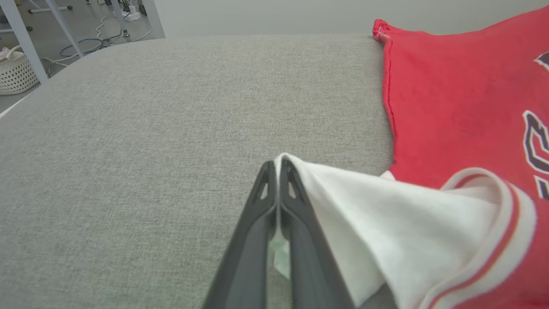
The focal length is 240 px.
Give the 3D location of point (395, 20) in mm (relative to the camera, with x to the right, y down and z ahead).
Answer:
(283, -313, 552)

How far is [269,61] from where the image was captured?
277 mm

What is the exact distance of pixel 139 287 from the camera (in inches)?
4.98

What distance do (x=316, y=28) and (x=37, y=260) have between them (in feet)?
2.06

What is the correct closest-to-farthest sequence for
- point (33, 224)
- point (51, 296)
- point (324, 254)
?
point (324, 254)
point (51, 296)
point (33, 224)

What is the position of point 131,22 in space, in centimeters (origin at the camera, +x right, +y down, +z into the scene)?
(-93.6, -86.5, 149.3)

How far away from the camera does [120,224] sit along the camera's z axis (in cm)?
14.9

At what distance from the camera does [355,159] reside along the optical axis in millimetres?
174

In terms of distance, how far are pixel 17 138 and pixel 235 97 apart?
0.706 ft

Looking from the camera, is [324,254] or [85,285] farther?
[85,285]

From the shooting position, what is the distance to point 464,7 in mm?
524

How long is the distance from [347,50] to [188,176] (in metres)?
0.24

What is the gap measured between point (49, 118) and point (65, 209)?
13.3 cm

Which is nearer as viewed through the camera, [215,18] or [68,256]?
[68,256]

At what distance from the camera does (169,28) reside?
0.60 meters

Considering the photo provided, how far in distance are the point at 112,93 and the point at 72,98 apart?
4.8 cm

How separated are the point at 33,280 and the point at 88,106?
0.569ft

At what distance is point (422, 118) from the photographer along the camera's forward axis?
195 millimetres

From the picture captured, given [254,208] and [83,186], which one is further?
[83,186]

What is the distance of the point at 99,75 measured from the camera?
28.4 centimetres

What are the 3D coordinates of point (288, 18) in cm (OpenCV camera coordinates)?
(3.3, -32.4, 56.4)

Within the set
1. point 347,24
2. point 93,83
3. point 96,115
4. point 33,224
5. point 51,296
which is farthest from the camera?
point 347,24

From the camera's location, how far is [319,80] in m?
0.24
